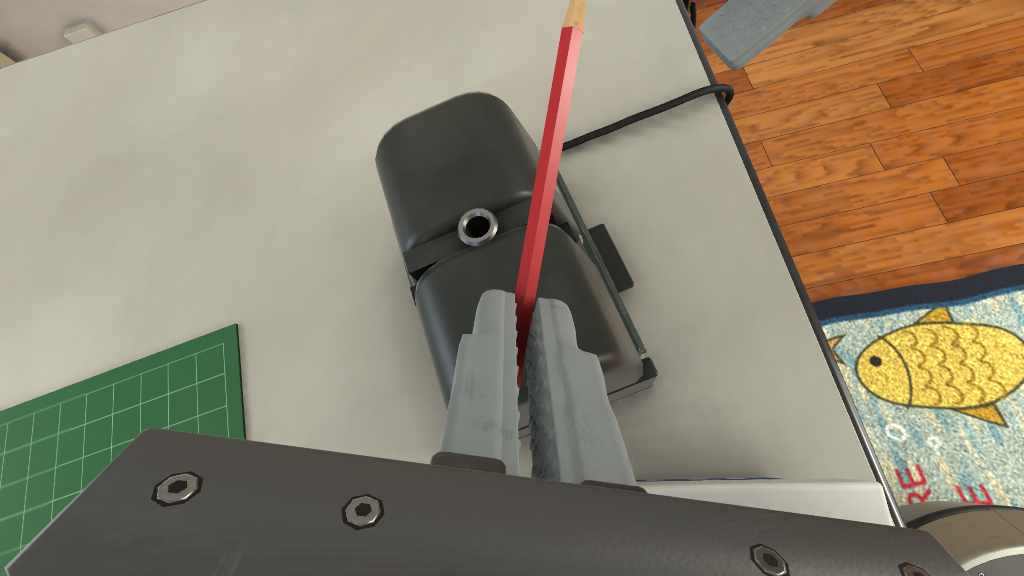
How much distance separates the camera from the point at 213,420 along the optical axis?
0.357 m

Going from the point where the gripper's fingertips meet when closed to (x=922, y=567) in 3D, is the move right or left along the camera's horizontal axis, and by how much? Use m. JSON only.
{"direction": "right", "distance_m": 0.052}

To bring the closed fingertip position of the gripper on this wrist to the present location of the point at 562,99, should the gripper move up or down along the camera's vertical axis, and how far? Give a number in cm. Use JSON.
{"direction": "up", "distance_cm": 6.7}

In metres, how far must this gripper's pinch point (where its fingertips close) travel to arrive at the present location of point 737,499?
0.106

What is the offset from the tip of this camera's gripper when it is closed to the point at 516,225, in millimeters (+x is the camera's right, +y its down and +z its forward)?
(-1, -41, 75)

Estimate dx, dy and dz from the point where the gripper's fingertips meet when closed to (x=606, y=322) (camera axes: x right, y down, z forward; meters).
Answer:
(0.040, 0.005, 0.061)

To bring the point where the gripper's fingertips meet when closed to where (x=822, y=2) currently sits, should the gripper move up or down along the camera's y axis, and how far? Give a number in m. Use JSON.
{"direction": "up", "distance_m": 0.107}

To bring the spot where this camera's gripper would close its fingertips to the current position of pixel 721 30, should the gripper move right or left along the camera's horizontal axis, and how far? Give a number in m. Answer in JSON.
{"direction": "right", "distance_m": 0.072}

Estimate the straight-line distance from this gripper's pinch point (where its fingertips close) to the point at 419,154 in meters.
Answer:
0.134

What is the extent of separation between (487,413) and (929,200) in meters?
1.428

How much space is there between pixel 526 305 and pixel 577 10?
0.090m

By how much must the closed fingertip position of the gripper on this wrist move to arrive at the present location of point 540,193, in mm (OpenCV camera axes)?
(6, -40, -8)

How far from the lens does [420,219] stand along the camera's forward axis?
23.4 cm

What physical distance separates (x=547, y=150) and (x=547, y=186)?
0.035ft

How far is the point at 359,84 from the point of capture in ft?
1.484

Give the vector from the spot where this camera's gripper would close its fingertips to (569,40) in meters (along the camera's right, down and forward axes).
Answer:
(0.014, -0.084, -0.012)

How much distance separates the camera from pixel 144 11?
1.320 m

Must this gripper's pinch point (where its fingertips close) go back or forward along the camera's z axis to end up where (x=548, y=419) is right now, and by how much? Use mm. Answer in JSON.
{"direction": "back", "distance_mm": 51}

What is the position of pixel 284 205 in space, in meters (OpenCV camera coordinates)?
(-0.202, -0.073, 0.419)

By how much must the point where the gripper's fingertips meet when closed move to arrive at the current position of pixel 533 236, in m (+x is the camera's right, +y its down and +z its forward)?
(0.004, -0.027, -0.007)
